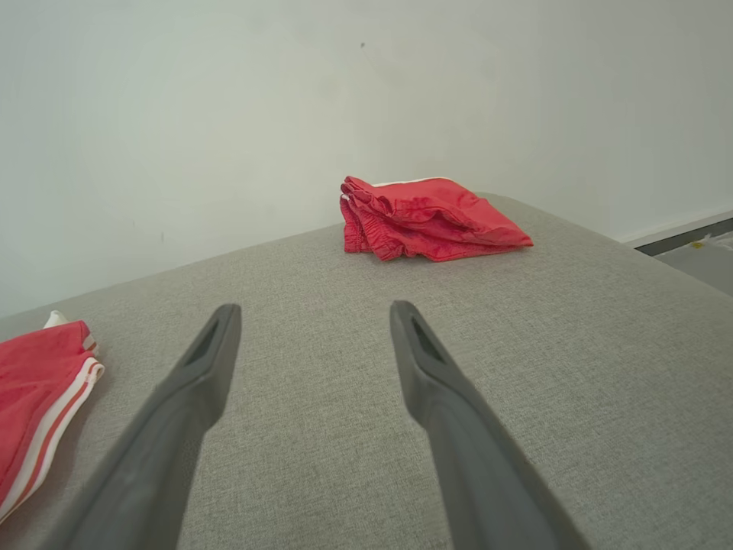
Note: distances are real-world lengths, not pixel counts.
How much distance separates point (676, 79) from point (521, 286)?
71.8 centimetres

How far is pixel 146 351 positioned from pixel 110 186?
1.264ft

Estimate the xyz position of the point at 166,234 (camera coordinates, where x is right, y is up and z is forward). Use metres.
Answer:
(-0.330, 0.069, 0.592)

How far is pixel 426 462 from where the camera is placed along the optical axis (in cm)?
19.1

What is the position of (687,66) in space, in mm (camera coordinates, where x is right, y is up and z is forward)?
(587, 380, 738)

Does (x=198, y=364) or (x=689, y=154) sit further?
(x=689, y=154)

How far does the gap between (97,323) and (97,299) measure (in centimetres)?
7.3

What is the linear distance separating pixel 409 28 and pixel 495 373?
21.73 inches

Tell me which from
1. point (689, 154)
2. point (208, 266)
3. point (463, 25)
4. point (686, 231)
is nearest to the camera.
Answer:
point (208, 266)

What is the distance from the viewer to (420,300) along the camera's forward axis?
30.8cm

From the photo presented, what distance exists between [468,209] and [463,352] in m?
0.18

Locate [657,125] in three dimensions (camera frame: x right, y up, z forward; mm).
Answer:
(553, 283, 767)

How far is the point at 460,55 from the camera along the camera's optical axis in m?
0.62

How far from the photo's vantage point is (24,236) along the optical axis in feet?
1.74

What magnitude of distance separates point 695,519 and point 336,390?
0.18 metres

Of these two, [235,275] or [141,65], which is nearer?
[235,275]

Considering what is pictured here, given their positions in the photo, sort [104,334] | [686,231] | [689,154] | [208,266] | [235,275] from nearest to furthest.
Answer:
[104,334] → [235,275] → [208,266] → [689,154] → [686,231]

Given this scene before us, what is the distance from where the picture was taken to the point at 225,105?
551 mm

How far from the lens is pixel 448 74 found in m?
0.63

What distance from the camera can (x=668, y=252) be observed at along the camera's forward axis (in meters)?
0.91

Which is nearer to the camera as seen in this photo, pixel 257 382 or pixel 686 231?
pixel 257 382

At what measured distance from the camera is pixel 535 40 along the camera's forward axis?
25.40 inches

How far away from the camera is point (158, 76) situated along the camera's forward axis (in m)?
0.51
